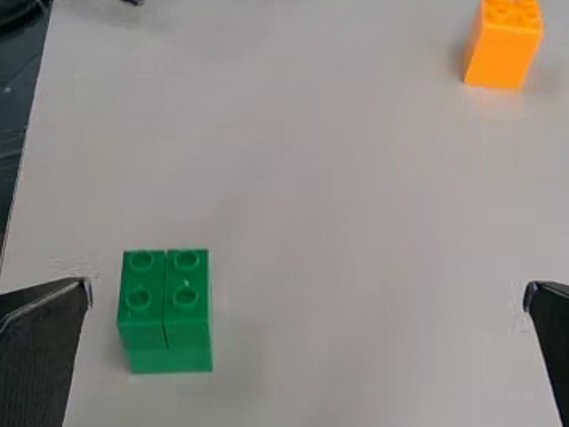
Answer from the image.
What's the distance to the spot at pixel (223, 209) from the camera position (mm)? -> Depth: 288 millimeters.
Can you tell me whether the spot at pixel (310, 379) or the spot at pixel (394, 42) is closer to the camera? -> The spot at pixel (310, 379), it seems.
Report the depth value at the spot at pixel (144, 278). Give it in mm. -> 210 millimeters or so.
